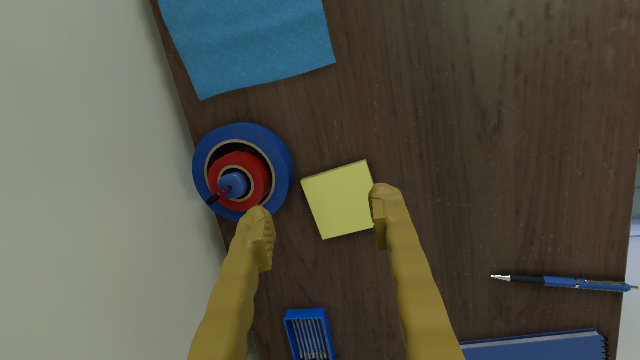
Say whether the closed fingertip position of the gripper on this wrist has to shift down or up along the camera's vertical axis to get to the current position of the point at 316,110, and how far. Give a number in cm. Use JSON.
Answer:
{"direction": "up", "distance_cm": 9.5}

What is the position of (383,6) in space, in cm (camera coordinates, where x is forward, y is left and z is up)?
(26.8, -5.9, 16.1)

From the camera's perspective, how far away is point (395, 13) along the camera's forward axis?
268mm

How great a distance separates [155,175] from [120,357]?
0.165 metres

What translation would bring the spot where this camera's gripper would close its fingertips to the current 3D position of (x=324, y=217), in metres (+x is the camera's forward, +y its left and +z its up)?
(0.158, -0.004, -0.022)

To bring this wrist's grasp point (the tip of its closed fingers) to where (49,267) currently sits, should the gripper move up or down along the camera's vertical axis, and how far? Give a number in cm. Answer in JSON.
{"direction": "down", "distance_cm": 3.9}

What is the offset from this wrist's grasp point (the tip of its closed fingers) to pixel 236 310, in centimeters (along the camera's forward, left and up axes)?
(-7.9, 2.8, -2.1)

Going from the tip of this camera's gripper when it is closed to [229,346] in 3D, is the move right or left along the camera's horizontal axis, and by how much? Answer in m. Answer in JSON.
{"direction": "left", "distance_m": 0.026}

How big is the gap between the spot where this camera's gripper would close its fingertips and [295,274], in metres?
0.226

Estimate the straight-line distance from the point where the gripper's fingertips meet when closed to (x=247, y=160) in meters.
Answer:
0.148

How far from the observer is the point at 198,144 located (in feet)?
1.025

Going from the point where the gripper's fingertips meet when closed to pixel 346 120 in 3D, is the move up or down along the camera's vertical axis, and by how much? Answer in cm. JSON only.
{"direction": "up", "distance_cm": 8.4}

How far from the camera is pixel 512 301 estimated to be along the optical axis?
1.096ft

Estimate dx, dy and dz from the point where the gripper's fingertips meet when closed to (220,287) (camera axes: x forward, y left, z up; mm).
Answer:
(-67, 37, -18)

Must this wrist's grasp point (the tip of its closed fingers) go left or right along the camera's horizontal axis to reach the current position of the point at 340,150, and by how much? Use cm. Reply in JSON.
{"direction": "right", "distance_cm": 2.2}

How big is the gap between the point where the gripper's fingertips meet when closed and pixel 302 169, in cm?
16.1

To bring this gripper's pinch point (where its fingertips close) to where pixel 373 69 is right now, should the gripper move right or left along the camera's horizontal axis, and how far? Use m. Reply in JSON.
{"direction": "right", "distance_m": 0.052}

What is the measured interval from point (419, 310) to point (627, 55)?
0.328 m

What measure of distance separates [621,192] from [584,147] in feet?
0.199

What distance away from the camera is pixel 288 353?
0.415m
